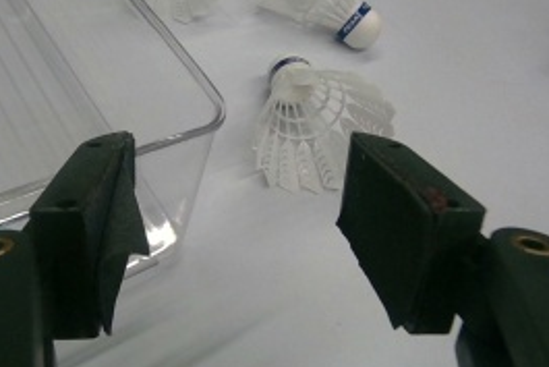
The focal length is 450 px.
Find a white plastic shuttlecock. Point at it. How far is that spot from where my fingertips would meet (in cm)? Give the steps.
Where the fingertips would meet: at (237, 177), depth ≈ 10.8 cm
White plastic shuttlecock: at (326, 104), depth ≈ 22.9 cm
Forward = object depth - fingertip depth = 22.9 - 10.8 = 12.1 cm
Right of the fingertips ≈ 5.0 cm
Down from the fingertips ≈ -4.3 cm
Straight-line distance = √(forward² + right² + down²) = √(12.1² + 5.0² + (-4.3)²) = 13.8 cm
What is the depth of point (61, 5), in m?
0.27
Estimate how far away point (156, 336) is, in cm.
16.8
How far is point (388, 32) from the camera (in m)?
0.33
